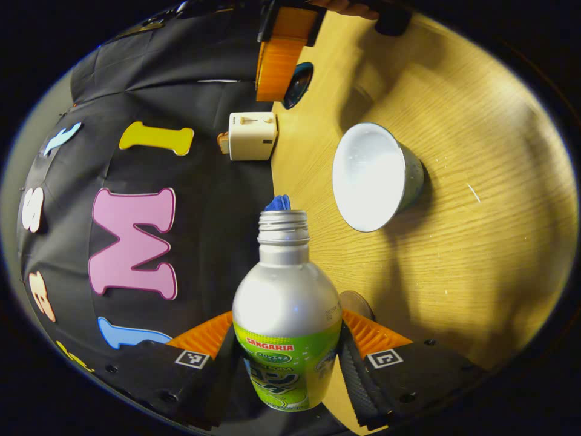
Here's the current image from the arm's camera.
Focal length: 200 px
Which would the camera see as farther away: the spot at x=238, y=251 or the open teacup at x=373, y=178?
Answer: spot at x=238, y=251
Is the camera more than 60 inches away from the spot at x=270, y=106? Answer yes or no.
Answer: No
Camera-to-spot at x=148, y=257 range? [inches]
Answer: 15.1
What's the z-distance of the spot at x=161, y=297 from the camera? [inches]
Answer: 14.3
Give me the depth of the spot at x=345, y=341. [inches]
Answer: 3.2
Depth reading at the spot at x=304, y=295? [inches]
Answer: 3.1
